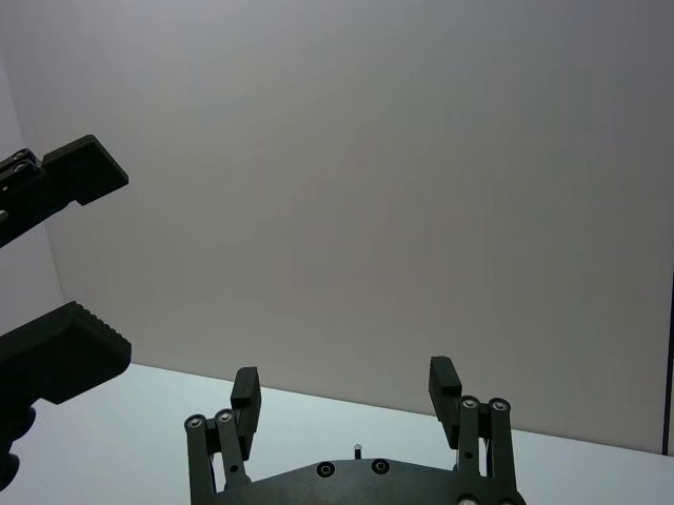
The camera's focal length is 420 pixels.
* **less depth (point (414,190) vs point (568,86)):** Point (568,86).
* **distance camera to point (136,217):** 26.8 in.
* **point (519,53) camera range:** 15.6 in.
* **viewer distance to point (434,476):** 3.9 in.
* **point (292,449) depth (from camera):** 19.5 in.
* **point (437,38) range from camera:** 16.8 in.
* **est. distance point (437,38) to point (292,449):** 19.3 in.
